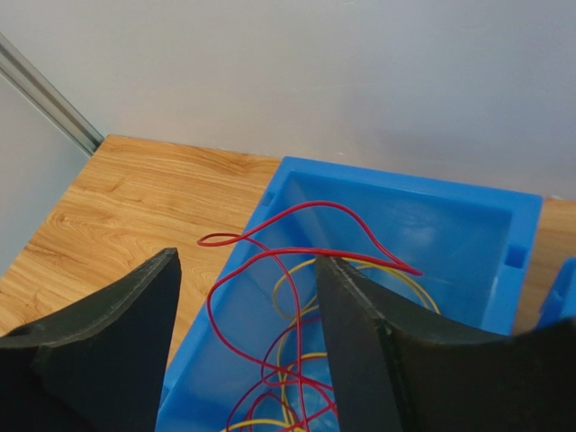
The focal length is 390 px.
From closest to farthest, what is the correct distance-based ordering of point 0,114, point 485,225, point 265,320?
point 485,225
point 265,320
point 0,114

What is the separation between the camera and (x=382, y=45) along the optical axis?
0.855 ft

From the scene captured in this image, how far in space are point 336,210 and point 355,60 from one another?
10.7 centimetres

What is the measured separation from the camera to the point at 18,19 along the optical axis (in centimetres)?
40.8

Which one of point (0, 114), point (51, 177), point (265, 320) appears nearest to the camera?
point (265, 320)

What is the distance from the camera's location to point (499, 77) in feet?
0.82

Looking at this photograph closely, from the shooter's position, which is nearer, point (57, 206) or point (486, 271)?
point (486, 271)

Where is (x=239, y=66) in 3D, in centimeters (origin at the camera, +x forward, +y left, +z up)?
(33.2, 4.2, 13.0)

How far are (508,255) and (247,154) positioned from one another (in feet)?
1.04

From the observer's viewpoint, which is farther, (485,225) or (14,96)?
(14,96)

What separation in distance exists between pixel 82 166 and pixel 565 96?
62.7cm

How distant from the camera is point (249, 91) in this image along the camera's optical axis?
35.6 cm

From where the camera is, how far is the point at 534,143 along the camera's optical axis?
0.28 meters

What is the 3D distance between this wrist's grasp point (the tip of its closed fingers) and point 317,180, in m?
0.12

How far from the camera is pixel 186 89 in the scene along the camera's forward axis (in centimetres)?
39.5

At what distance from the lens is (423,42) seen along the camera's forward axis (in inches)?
9.77

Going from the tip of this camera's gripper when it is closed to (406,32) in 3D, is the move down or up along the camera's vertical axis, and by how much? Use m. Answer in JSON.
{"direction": "up", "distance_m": 0.130}

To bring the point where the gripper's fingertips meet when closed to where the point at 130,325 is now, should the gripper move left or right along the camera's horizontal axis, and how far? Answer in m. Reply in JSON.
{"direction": "left", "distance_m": 0.021}

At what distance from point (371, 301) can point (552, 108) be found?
231mm

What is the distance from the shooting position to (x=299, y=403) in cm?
28.8

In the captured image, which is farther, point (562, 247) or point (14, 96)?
point (14, 96)

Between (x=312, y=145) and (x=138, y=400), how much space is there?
1.068 feet

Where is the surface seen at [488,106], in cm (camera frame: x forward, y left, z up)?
(27.0, -13.2, 7.3)

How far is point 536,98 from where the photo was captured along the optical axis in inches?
9.92

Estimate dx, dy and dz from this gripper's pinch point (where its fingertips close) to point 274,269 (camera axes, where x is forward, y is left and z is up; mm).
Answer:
(125, -5, -21)

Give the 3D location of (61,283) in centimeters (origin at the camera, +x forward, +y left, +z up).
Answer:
(44.1, 27.3, -8.2)

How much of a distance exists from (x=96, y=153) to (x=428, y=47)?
1.636 ft
